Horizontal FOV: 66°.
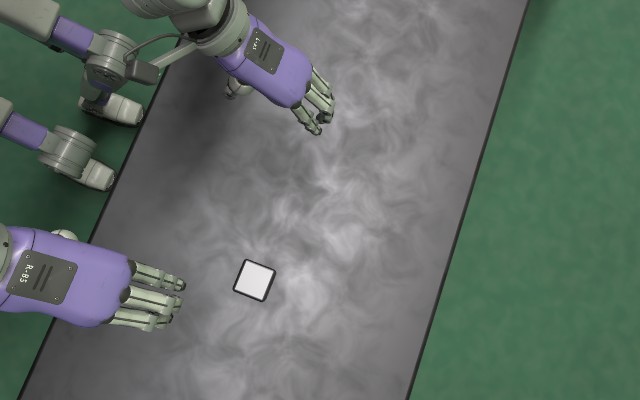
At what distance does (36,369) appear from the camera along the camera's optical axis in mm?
715

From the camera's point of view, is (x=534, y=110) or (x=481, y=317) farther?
(x=534, y=110)

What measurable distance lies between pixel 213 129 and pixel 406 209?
0.338 m

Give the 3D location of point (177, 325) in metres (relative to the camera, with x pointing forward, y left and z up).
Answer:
(0.739, 0.215, -0.189)

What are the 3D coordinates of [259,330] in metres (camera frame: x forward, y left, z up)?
(0.746, 0.092, -0.199)

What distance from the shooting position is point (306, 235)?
2.543 feet

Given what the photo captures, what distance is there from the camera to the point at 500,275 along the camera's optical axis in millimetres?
1416

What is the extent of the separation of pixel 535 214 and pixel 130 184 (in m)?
1.162

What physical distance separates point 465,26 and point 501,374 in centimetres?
97.6

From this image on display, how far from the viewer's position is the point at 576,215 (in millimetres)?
1463

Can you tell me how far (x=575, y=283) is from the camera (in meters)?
1.428

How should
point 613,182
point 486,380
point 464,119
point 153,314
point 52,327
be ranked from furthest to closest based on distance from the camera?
1. point 613,182
2. point 486,380
3. point 464,119
4. point 52,327
5. point 153,314

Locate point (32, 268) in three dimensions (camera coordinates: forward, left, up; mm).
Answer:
(365, 214, -51)

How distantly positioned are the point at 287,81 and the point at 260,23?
65 millimetres

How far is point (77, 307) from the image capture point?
386 mm

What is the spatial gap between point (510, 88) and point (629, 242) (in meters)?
0.580

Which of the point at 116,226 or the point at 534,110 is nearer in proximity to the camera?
the point at 116,226

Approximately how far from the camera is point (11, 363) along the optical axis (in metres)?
1.287

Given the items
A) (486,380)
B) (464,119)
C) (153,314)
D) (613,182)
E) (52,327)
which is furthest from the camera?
(613,182)

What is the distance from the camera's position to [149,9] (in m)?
0.430

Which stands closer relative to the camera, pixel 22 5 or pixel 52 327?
pixel 52 327

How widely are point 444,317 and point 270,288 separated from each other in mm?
795

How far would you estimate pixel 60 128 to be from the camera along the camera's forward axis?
923mm
